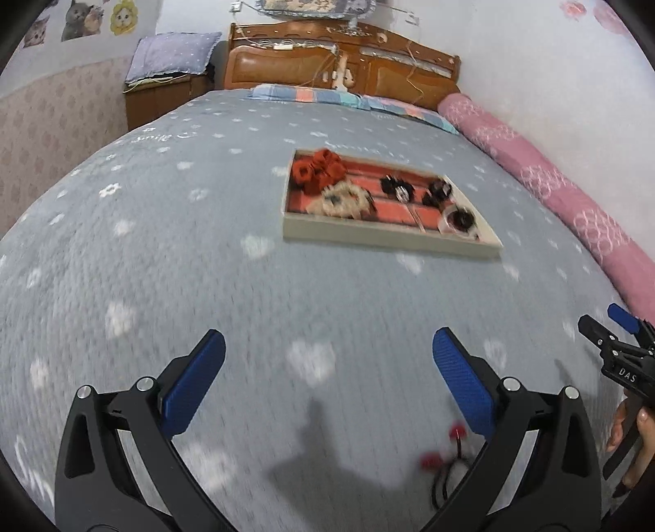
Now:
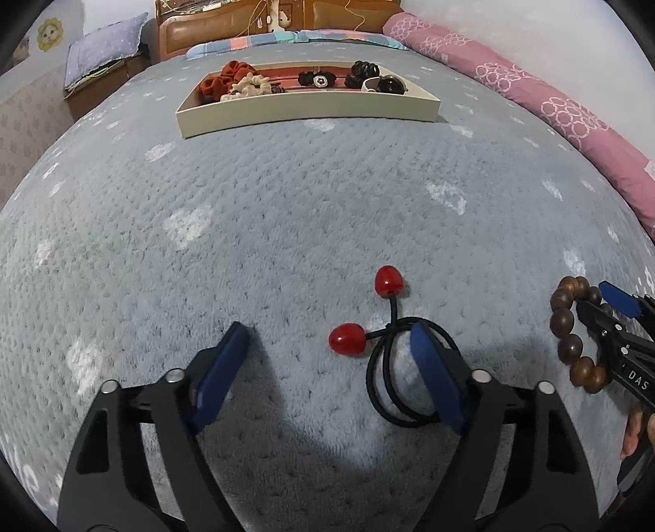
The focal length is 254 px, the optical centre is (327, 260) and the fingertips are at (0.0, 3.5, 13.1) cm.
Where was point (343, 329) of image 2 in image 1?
[427, 455]
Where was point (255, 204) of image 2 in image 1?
[371, 354]
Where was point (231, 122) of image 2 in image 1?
[332, 239]
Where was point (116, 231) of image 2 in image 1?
[230, 343]
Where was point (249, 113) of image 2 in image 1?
[350, 235]
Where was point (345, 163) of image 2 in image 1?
[431, 316]
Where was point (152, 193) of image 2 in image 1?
[263, 308]
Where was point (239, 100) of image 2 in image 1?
[348, 224]
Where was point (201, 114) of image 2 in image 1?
[309, 226]
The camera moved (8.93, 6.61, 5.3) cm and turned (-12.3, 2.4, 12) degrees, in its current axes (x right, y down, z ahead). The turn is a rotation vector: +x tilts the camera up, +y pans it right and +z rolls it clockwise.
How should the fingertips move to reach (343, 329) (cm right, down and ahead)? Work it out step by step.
Same point in image 1: (427, 455)
Lens distortion: too large to triangulate
Estimated depth ~ 10.6 cm
Right of the camera = (x - centre x) * depth / focal length = (343 - 327) * 10.6 / 254 = 0.7 cm
Down from the camera = (y - centre y) * depth / focal length = (329 - 260) * 10.6 / 254 = 2.9 cm
From the fingertips = (right, down, depth) - fingertips = (0.7, 2.9, 10.6) - (0.0, 3.5, 13.1) = (0.7, -0.6, -2.5) cm
Is that point where the fingertips would close? maybe
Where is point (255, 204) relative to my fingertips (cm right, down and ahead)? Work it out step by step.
Same point in image 1: (371, 354)
Lens distortion: too large to triangulate
Estimated depth ~ 16.6 cm
Right of the camera ~ -4.9 cm
Down from the camera ~ -3.9 cm
From the fingertips = (right, down, depth) - fingertips = (-4.9, -3.9, 16.6) - (0.0, 3.5, 13.1) = (-4.9, -7.4, 3.5) cm
Is that point where the fingertips would close? no
